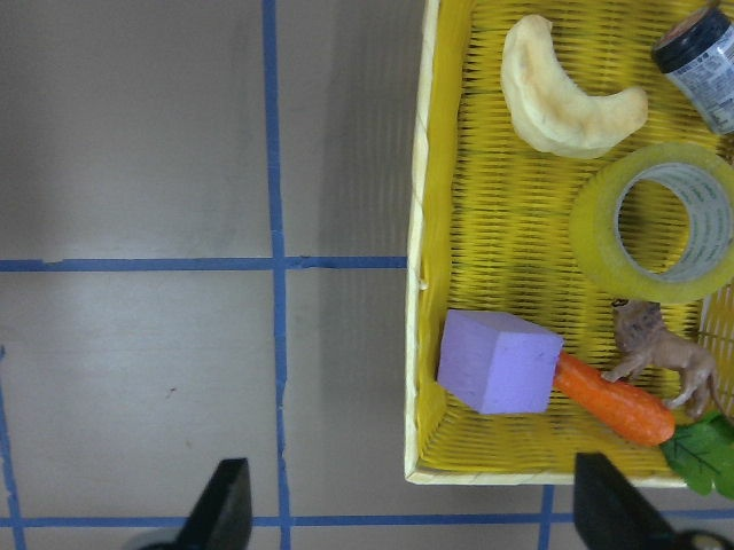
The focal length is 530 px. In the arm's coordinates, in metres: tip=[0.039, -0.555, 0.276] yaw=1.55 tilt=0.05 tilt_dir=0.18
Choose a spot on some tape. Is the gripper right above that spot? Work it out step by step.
Tape: pixel (694, 172)
Where the gripper would land: (381, 292)
Offset right in the picture ≈ 0.218 m
Offset up in the picture ≈ 0.090 m
Picture right, in the arm's axes = (cos(yaw), sin(yaw)) = (cos(1.55), sin(1.55)) = (0.021, 1.000)
Picture up, in the arm's axes = (-sin(yaw), cos(yaw)) = (-1.000, 0.021)
Move = offset right × picture right + offset up × picture up = 0.218 × (0.021, 1.000) + 0.090 × (-1.000, 0.021) = (-0.085, 0.220) m
Goal = tip + move = (0.039, -0.555) + (-0.085, 0.220) = (-0.046, -0.335) m
Length of the move = √((-0.085)² + 0.220²) = 0.236 m
Lined up (within 0.02 m)? 0.236 ≥ 0.02, so no
